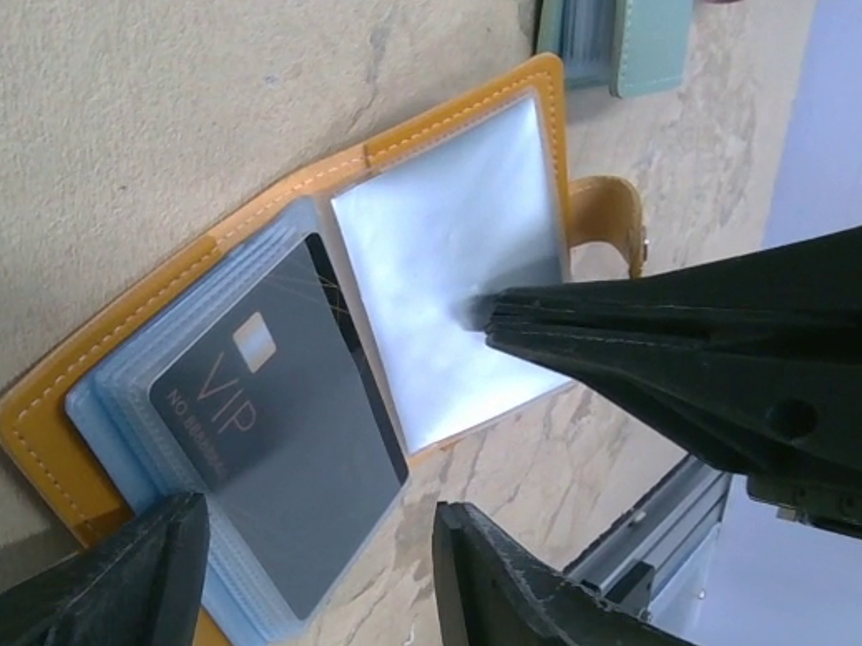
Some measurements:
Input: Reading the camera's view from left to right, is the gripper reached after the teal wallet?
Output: No.
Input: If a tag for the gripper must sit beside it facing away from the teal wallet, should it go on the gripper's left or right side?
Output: Left.
